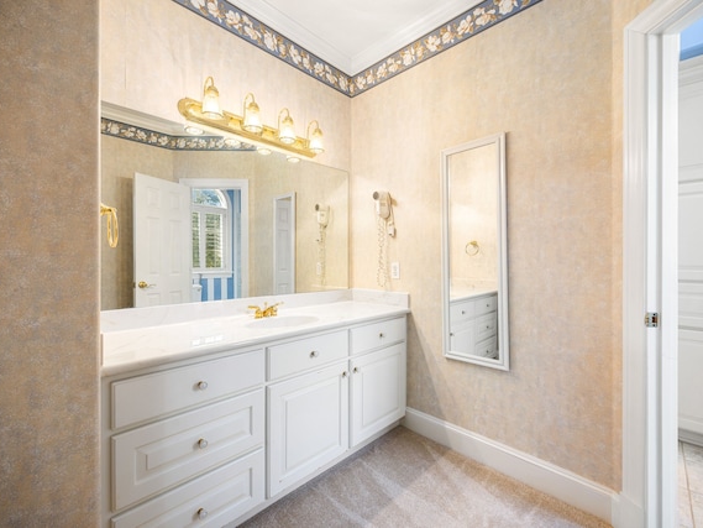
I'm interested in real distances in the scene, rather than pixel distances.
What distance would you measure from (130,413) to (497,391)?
5.73ft

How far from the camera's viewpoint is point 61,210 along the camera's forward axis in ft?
2.64

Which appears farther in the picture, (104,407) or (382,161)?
(382,161)

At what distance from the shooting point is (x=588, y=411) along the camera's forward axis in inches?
58.7

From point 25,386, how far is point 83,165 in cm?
55

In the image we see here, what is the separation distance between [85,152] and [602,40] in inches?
80.5

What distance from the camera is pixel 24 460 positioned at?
750mm

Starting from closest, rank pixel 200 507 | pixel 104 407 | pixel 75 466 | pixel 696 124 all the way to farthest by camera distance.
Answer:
pixel 75 466, pixel 104 407, pixel 200 507, pixel 696 124

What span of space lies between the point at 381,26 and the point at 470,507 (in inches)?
113

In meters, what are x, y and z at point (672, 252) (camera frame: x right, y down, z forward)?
(1.25, -0.04, 1.22)

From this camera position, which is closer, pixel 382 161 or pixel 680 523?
pixel 680 523

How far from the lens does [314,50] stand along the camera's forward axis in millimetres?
2311

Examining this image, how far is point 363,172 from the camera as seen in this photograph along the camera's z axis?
8.24 feet

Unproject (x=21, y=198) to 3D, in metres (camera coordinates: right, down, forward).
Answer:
(-0.77, -0.15, 0.76)

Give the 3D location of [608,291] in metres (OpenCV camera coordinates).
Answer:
(1.17, 0.12, 1.43)

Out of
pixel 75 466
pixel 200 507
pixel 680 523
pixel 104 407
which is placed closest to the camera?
pixel 75 466

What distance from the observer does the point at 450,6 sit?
6.34 ft

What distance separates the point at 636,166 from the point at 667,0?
1.82 ft

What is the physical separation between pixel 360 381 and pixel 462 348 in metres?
0.66

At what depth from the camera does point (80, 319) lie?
83 centimetres

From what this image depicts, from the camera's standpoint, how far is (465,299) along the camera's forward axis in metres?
1.96

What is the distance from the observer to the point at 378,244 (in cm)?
241

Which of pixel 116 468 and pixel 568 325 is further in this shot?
pixel 568 325
